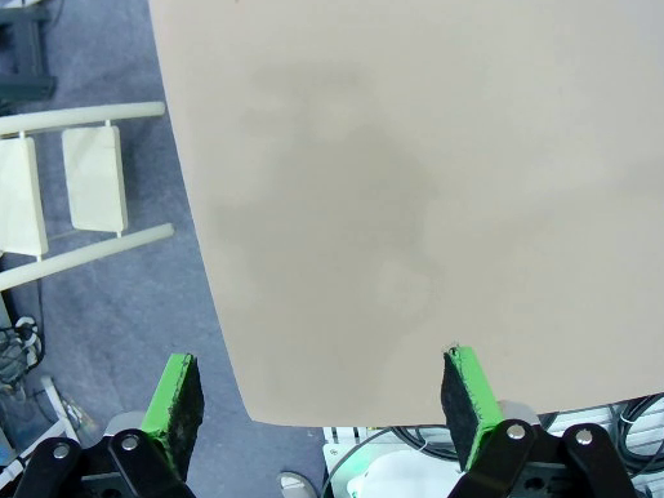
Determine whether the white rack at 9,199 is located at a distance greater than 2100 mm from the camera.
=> No.
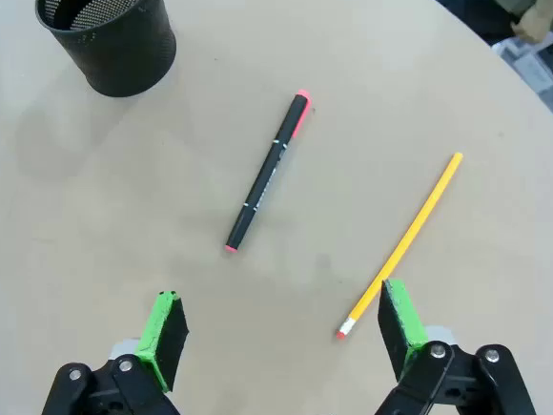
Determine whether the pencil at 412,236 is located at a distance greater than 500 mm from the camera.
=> No.
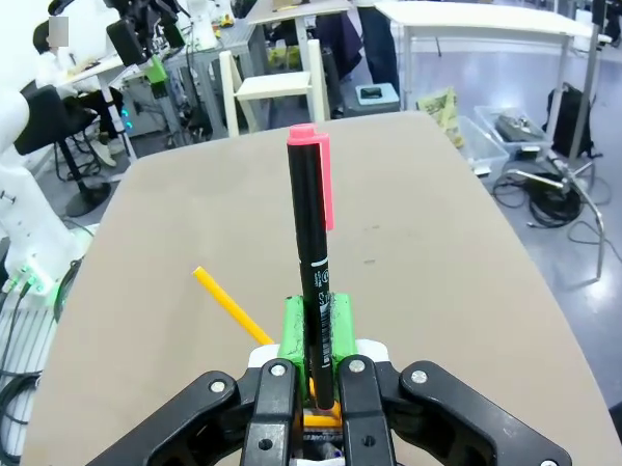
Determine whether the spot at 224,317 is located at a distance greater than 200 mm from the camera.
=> Yes.
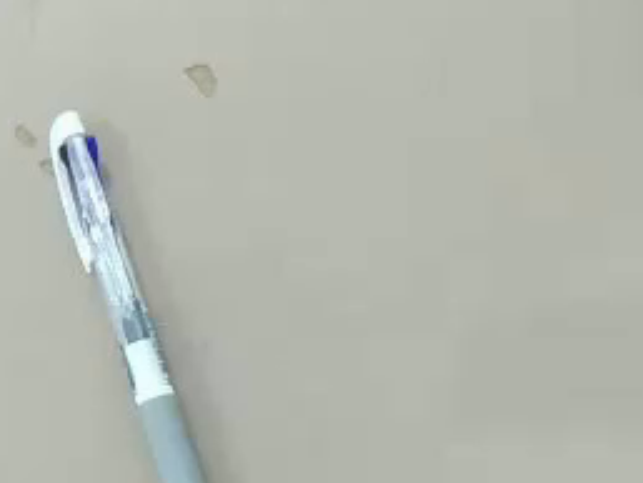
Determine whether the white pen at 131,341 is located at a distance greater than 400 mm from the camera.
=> No.
